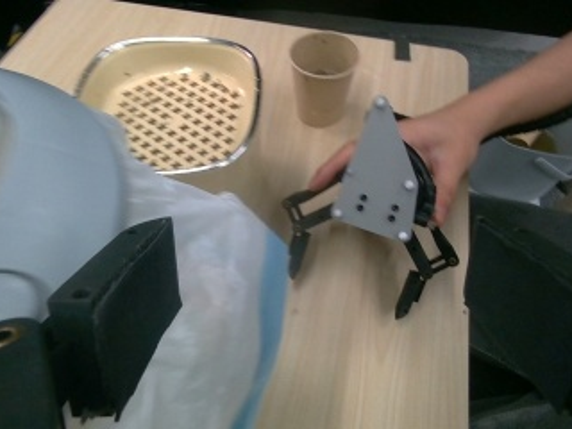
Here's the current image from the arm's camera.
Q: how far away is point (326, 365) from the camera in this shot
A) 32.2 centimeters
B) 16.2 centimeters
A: A) 32.2 centimeters
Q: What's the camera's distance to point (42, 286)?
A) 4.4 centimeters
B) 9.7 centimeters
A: B) 9.7 centimeters
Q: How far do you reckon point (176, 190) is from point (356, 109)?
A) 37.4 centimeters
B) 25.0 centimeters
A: A) 37.4 centimeters
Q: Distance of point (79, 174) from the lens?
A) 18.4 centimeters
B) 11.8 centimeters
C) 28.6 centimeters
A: B) 11.8 centimeters
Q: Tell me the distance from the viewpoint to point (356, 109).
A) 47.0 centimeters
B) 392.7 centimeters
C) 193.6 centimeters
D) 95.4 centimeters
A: A) 47.0 centimeters
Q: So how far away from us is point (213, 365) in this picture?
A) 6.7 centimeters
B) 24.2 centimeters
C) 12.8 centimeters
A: C) 12.8 centimeters
